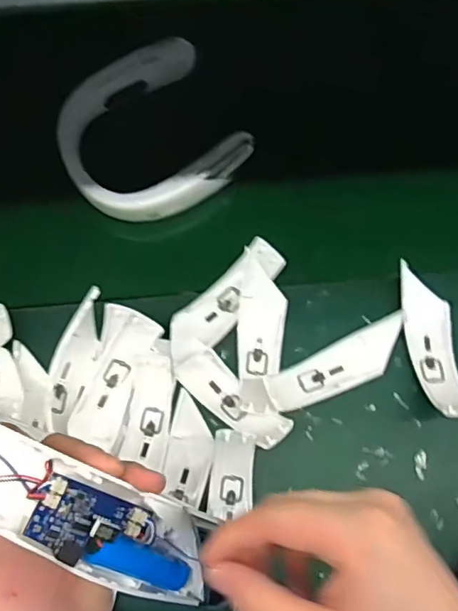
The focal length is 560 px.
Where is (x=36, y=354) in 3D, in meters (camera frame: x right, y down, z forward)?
(-0.212, 0.055, 0.602)

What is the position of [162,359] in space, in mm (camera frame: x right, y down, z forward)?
(-71, 58, 587)

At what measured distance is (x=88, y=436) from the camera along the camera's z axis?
0.565 meters

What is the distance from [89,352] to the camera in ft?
2.022

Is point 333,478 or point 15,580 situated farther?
point 333,478

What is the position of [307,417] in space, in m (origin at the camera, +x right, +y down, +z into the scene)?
(0.089, 0.127, 0.619)

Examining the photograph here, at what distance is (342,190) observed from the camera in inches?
34.75

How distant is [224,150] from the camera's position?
668 millimetres

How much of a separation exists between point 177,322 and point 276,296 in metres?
0.116

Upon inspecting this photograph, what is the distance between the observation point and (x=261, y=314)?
0.640m

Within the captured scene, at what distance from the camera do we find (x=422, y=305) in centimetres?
65.5

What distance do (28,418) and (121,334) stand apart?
14.0cm

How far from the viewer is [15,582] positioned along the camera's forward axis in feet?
0.707

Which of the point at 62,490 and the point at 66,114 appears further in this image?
the point at 66,114

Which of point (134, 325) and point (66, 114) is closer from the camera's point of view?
point (134, 325)

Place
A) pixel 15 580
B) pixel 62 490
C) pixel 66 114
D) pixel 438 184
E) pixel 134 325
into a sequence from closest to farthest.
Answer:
pixel 15 580
pixel 62 490
pixel 134 325
pixel 66 114
pixel 438 184

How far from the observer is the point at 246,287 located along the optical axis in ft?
2.104

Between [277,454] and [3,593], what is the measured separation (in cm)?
42.9

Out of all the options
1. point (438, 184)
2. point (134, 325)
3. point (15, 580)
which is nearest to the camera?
point (15, 580)

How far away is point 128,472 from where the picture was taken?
0.872ft

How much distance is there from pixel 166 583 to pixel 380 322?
42.9 cm

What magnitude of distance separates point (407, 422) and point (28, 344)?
43.4 cm

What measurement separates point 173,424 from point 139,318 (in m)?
0.118
